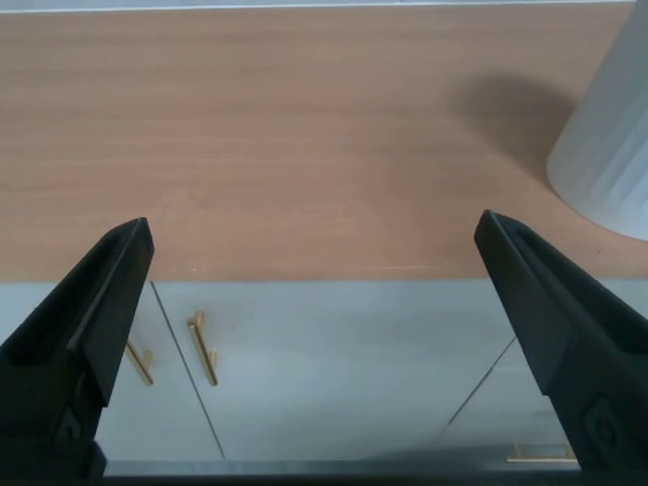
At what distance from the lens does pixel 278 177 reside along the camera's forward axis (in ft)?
1.58

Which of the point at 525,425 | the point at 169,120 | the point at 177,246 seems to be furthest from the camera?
the point at 525,425

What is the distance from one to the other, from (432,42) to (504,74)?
0.445ft

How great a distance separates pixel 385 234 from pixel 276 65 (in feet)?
1.18

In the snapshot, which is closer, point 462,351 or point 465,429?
point 462,351

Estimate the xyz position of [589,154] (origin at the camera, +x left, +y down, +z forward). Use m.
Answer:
(-0.255, -0.085, 0.445)

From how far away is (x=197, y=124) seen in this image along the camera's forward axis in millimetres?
537

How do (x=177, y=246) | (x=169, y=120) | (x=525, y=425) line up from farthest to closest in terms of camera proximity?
1. (x=525, y=425)
2. (x=169, y=120)
3. (x=177, y=246)

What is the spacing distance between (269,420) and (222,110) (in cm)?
57.7

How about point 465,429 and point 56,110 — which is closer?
point 56,110

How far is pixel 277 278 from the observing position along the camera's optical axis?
0.40 meters

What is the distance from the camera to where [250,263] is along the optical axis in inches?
15.63

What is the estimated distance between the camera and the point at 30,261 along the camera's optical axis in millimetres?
385

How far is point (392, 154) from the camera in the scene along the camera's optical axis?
52.4 centimetres

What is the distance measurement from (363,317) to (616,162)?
11.04 inches

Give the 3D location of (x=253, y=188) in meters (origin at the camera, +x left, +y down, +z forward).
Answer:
(0.076, -0.058, 0.466)

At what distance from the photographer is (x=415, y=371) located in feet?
2.12

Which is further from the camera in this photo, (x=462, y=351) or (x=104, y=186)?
(x=462, y=351)

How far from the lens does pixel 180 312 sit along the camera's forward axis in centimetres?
46.5

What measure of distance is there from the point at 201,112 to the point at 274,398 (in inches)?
18.32

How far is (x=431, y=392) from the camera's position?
2.374 feet

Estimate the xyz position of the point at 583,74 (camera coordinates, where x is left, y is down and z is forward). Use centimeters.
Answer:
(-38.4, -25.0, 68.5)

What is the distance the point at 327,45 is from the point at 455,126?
267mm
